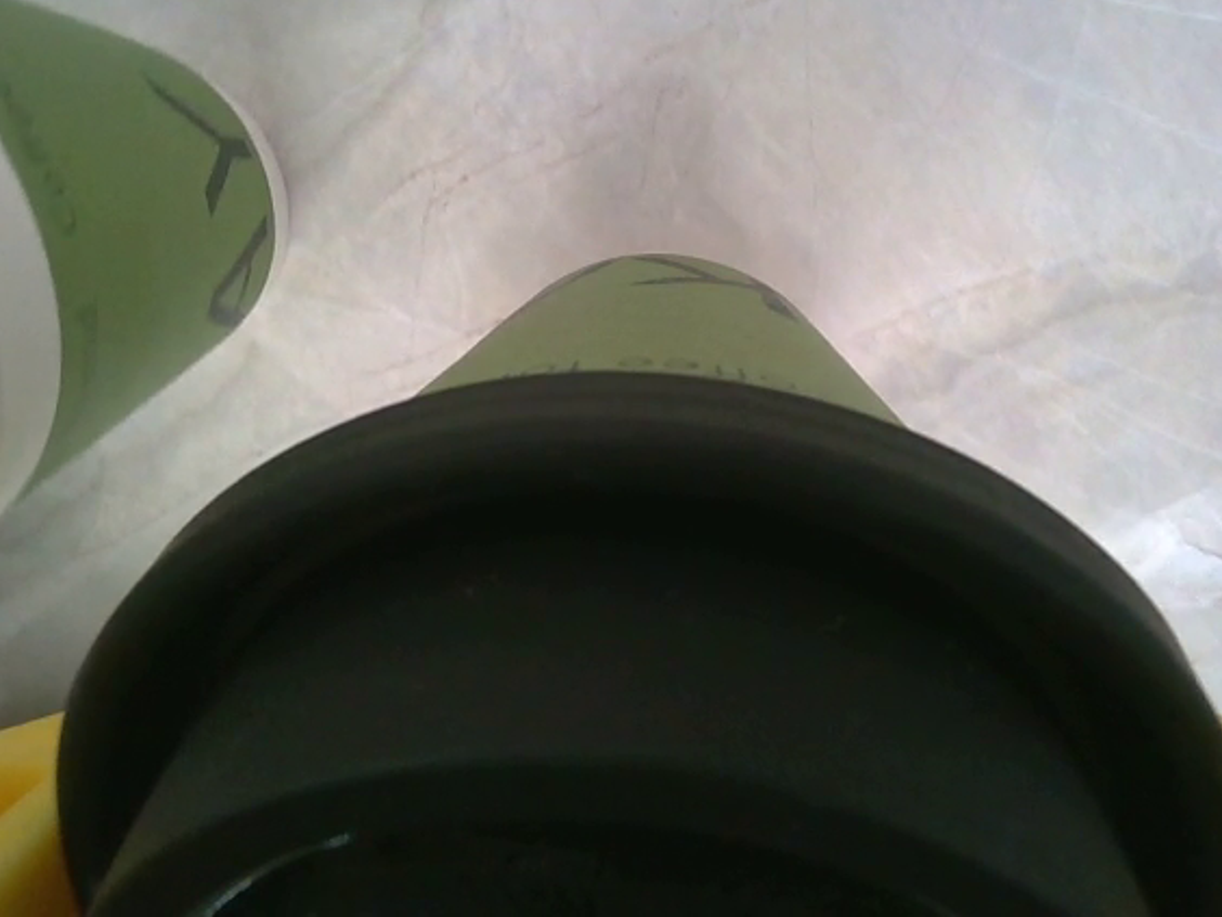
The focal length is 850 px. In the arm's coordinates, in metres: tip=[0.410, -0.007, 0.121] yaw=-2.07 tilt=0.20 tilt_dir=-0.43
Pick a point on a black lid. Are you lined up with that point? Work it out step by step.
Black lid: at (575, 623)
Going straight down, the gripper lands at: (621, 430)
Gap right in the picture ~ -0.002 m
Gap up in the picture ~ 0.032 m, after correcting for the viewing angle (in raw pixels, the point is below the landing spot)
Picture right, in the arm's axes = (cos(yaw), sin(yaw)) = (cos(-2.07), sin(-2.07)) = (-0.479, -0.878)
Picture up, in the arm's axes = (-sin(yaw), cos(yaw)) = (0.878, -0.479)
Move = gap right * picture right + gap up * picture up = -0.002 * (-0.479, -0.878) + 0.032 * (0.878, -0.479) = (0.029, -0.014) m
Goal = tip + move = (0.410, -0.007) + (0.029, -0.014) = (0.439, -0.021) m
Distance to move = sqrt(0.029**2 + (-0.014)**2) = 0.032 m
Lined up (within 0.02 m)? 0.032 >= 0.02, so no
